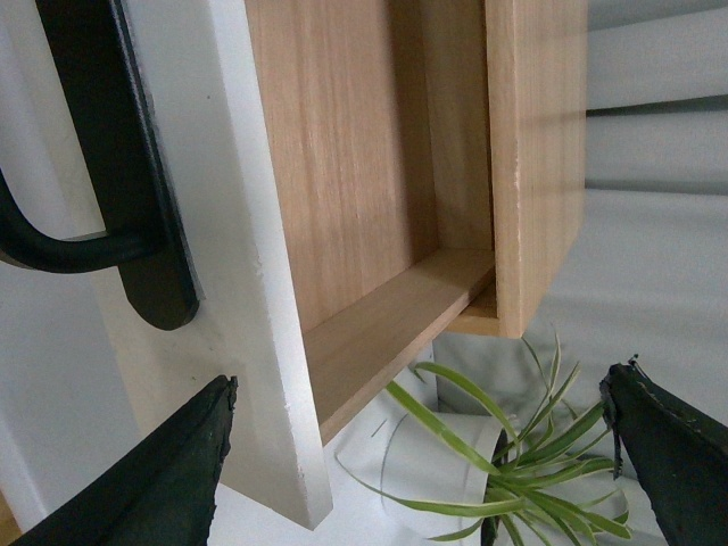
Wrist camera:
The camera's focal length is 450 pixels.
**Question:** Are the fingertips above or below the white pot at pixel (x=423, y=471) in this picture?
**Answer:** In the picture, the fingertips are above the white pot at pixel (x=423, y=471).

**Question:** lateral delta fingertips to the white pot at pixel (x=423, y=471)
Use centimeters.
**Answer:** About 5.7 cm right, I think.

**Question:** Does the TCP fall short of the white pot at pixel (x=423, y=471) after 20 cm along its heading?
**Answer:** Yes.

